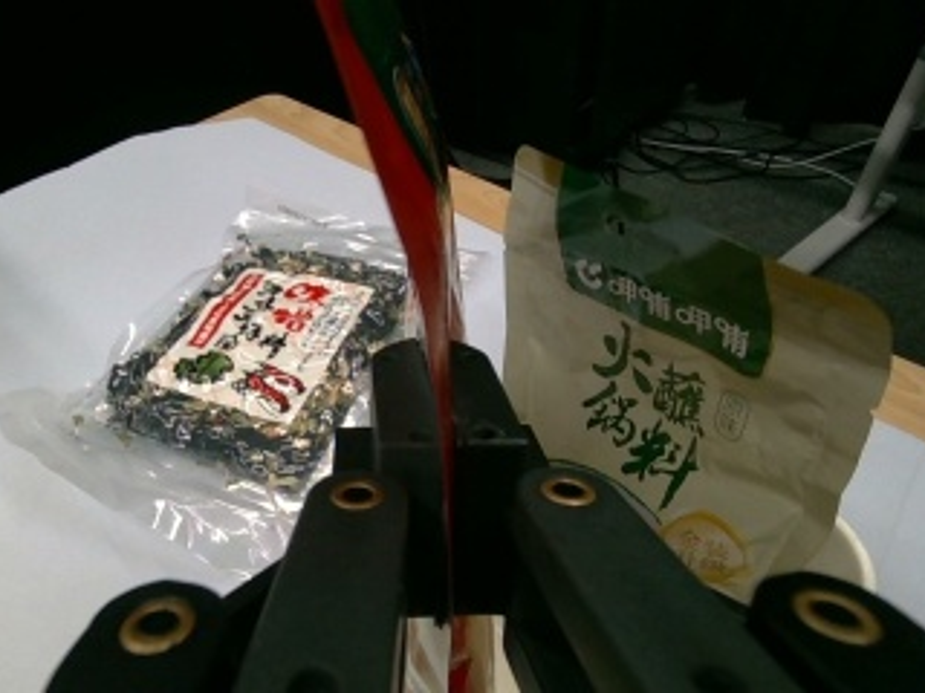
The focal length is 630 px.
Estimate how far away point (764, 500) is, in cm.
18.7
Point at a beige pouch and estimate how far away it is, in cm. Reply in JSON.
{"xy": [698, 362], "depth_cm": 18.8}
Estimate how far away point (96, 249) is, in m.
0.515
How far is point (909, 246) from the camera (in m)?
1.385
